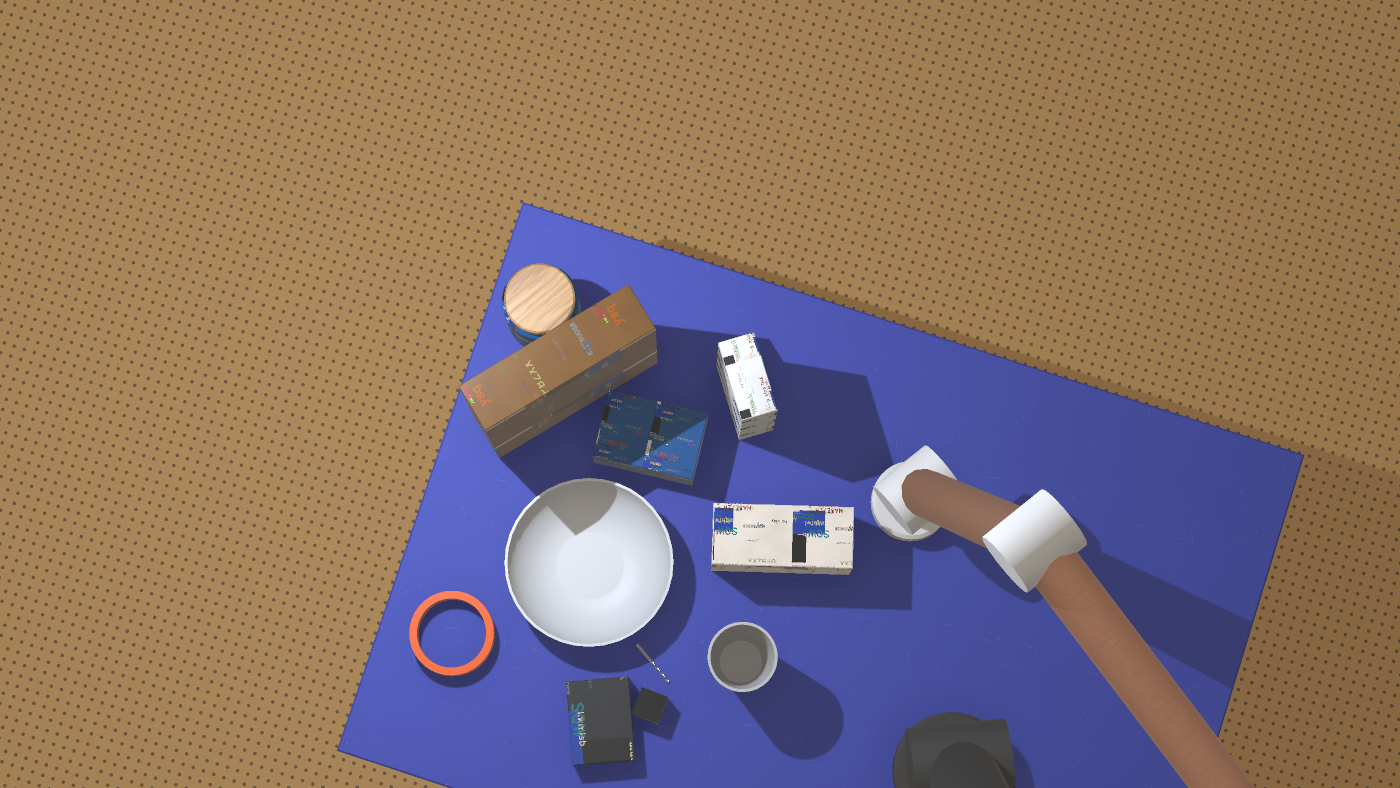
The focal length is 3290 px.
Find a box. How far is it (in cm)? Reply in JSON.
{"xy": [650, 437], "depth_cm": 359.0}
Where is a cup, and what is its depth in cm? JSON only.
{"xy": [742, 656], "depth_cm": 362.4}
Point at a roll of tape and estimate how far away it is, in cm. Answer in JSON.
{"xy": [426, 608], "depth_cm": 360.9}
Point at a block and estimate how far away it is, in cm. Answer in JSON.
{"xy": [650, 705], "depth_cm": 358.9}
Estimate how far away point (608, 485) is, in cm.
360.6
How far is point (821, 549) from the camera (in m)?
3.55
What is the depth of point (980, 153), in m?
4.32
